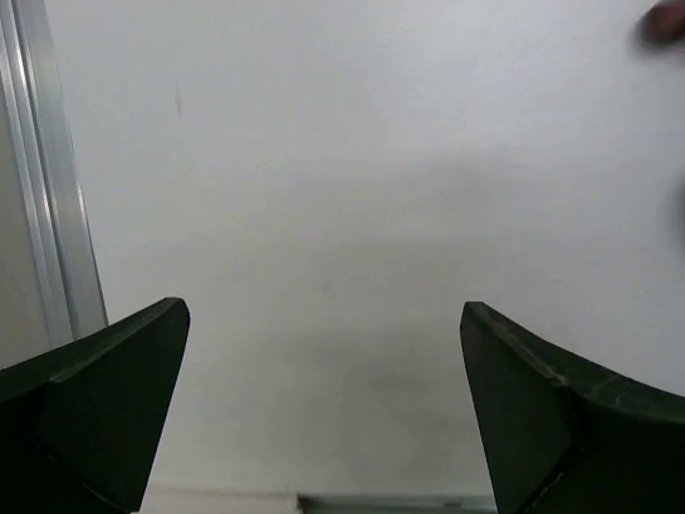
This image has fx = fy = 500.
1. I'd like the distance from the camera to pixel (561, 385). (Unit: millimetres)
84 millimetres, roughly.
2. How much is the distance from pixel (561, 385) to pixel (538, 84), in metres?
Around 0.19 metres.
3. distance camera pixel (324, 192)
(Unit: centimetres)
That's 27 centimetres.
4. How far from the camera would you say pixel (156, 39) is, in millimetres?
Pixel (156, 39) sits about 281 millimetres away.
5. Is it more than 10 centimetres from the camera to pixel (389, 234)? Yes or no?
Yes.
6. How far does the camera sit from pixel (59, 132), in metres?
Estimated at 0.33 metres.
